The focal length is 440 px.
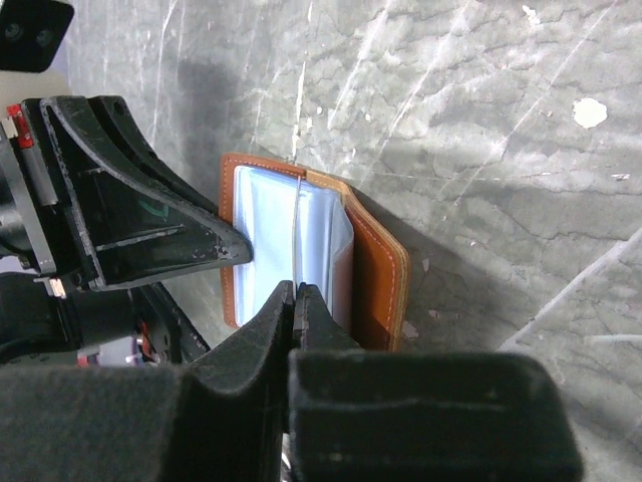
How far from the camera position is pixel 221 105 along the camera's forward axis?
251 mm

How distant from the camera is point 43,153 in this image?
207 millimetres

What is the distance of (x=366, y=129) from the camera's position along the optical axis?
0.17 meters

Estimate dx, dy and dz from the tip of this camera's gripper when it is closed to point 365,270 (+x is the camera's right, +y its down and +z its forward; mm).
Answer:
(25, -6, 23)

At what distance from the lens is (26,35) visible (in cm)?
21.3

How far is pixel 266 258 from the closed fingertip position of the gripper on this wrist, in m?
0.07

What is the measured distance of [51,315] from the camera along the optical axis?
379mm

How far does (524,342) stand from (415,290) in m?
0.04

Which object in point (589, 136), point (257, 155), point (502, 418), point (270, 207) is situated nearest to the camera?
point (502, 418)

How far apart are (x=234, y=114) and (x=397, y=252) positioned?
0.14 metres

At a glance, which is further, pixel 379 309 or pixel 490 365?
pixel 379 309

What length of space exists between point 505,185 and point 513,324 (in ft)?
0.14

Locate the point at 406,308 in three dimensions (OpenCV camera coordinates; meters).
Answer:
(0.033, 0.026, 0.166)

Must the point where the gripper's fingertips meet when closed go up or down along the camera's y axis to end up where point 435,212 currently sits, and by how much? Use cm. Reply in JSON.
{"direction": "up", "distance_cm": 2.8}

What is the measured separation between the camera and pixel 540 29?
4.38 inches

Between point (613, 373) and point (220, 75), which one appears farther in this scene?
point (220, 75)

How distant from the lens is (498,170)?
127 millimetres

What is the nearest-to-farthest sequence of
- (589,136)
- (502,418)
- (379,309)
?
(502,418) < (589,136) < (379,309)

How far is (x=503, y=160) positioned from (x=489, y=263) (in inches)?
1.25

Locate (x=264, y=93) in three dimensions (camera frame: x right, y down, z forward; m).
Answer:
(-0.028, -0.073, 0.214)

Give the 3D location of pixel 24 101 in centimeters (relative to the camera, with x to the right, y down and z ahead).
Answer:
(-14.0, -6.6, 20.2)

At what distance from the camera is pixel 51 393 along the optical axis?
0.03 meters

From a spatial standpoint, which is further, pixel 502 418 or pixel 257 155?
pixel 257 155

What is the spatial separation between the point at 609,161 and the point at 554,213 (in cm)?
1.9

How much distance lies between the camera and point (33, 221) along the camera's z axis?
0.21 m

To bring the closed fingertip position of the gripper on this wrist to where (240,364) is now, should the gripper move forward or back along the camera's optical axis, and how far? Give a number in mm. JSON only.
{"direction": "back", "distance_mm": 70}

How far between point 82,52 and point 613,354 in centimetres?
55.7
